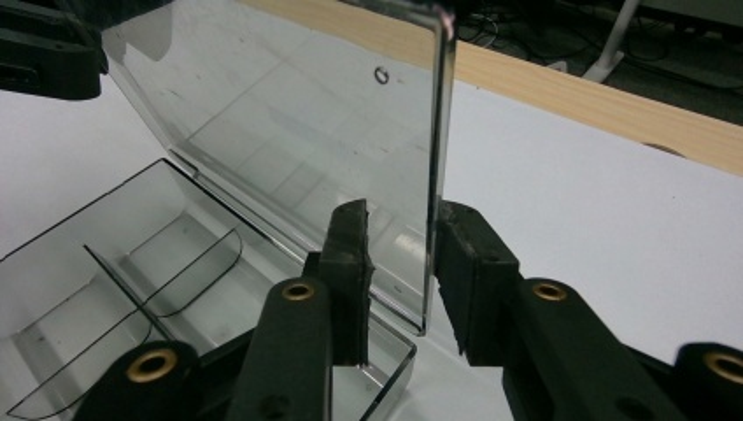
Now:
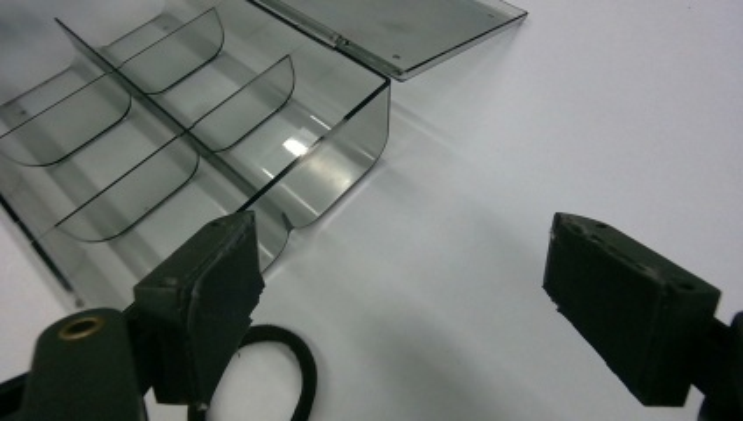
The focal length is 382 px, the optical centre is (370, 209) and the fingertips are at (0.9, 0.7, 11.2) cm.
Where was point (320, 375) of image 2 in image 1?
out of view
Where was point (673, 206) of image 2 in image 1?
out of view
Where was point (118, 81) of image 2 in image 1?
[139, 306]
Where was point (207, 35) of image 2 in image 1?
[230, 245]
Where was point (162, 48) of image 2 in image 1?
[190, 271]
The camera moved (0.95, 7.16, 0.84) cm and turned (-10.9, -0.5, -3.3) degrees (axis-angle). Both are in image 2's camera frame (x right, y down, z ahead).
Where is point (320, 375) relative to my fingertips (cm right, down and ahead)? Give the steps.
In image 1: out of view, so can't triangulate
Depth by eye: about 13.6 cm
Right of the camera = (x - centre x) * depth / focal length = (320 - 370) * 13.6 / 382 = -1.8 cm
Down from the camera = (y - centre y) * depth / focal length = (375 - 209) * 13.6 / 382 = 5.9 cm
Offset = (right, down, depth) - fingertips = (-1.8, 5.9, 13.6) - (0.9, 0.7, 11.2) = (-2.7, 5.2, 2.4) cm
Between the fingers? no
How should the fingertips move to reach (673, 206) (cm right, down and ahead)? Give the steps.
In image 1: out of view, so can't triangulate
Depth by eye: about 16.2 cm
Right of the camera: about 13.0 cm
Down from the camera: about -0.2 cm
Offset = (right, down, depth) - fingertips = (13.0, -0.2, 16.2) - (0.9, 0.7, 11.2) = (12.1, -0.9, 5.0) cm
Between the fingers? no
